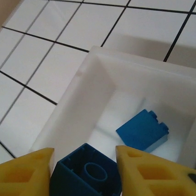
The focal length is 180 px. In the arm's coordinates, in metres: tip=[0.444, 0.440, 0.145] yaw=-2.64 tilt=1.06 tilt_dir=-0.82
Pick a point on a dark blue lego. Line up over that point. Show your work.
Dark blue lego: at (87, 173)
Spot straight below the gripper: (90, 158)
Gap right in the picture ≈ 0.002 m
Gap up in the picture ≈ -0.009 m
Picture right, in the arm's axes = (cos(yaw), sin(yaw)) = (cos(-2.64), sin(-2.64)) = (-0.877, -0.481)
Picture up, in the arm's axes = (-sin(yaw), cos(yaw)) = (0.481, -0.877)
Move = gap right · picture right + gap up · picture up = 0.002 · (-0.877, -0.481) + (-0.009) · (0.481, -0.877) = (-0.006, 0.007) m
Goal = tip + move = (0.444, 0.440) + (-0.006, 0.007) = (0.438, 0.447) m
Length of the move = √((-0.006)² + 0.007²) = 0.009 m
Lined up before moving (within 0.02 m)? 0.009 < 0.02, so yes
